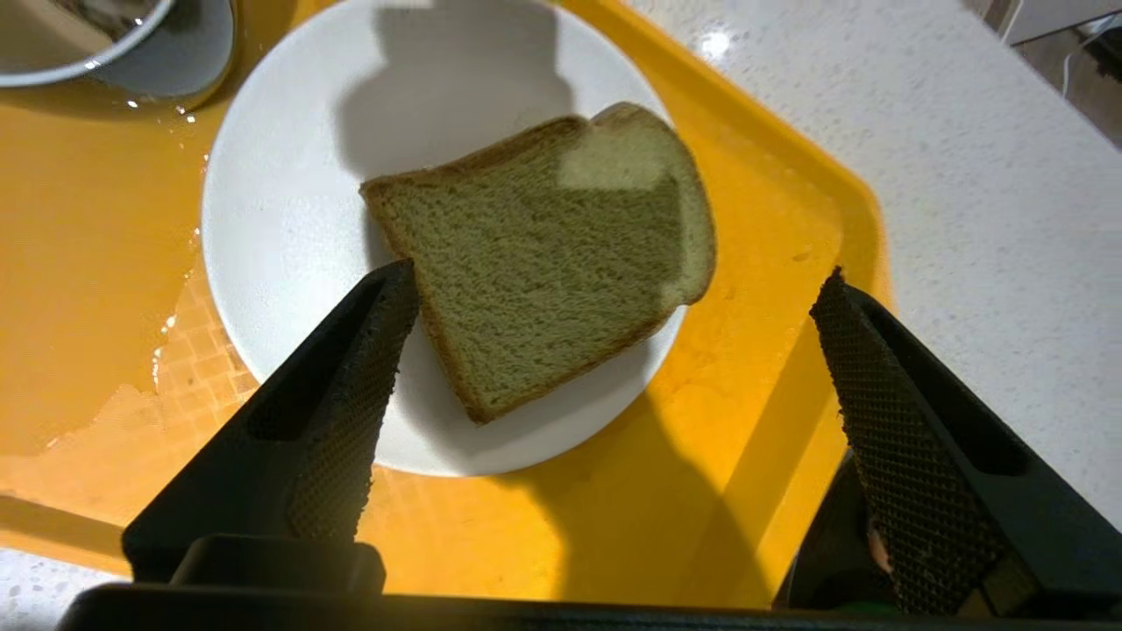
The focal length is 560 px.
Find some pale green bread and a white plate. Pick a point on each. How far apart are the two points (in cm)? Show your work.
Pale green bread: pixel (543, 262), depth ~ 21.0 cm
White plate: pixel (280, 220), depth ~ 20.3 cm
Gap across the image ~ 9.7 cm
Depth gap = 21.0 - 20.3 = 0.7 cm
Straight-line distance = sqrt(gap across the image**2 + depth gap**2) = sqrt(9.7**2 + 0.7**2) = 9.7 cm
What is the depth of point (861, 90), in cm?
28.5
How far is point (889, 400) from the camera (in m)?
0.095
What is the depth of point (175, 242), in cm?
20.4
